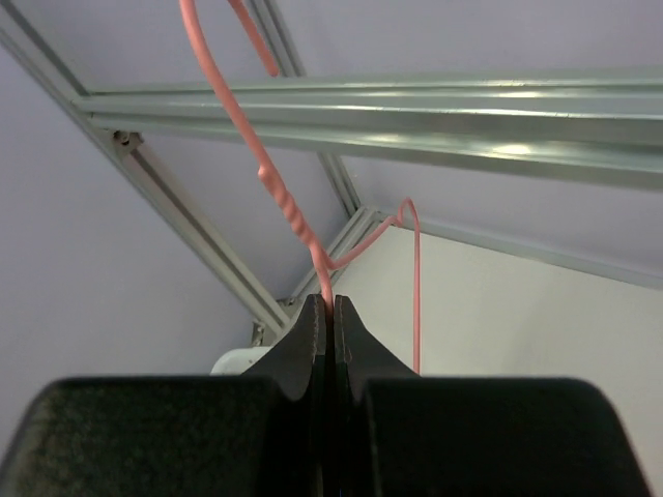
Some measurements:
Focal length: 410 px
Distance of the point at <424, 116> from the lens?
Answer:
17.4 cm
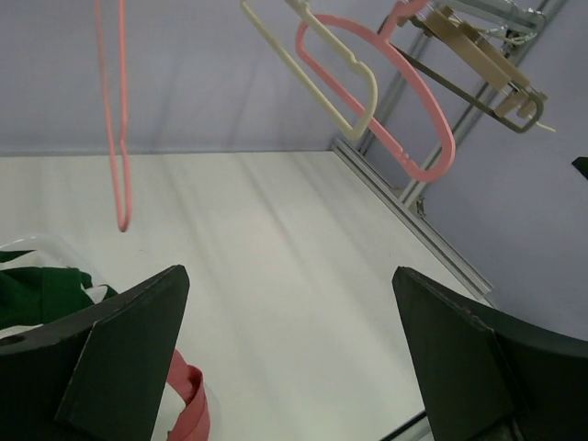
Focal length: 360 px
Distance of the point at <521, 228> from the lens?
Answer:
81.2 cm
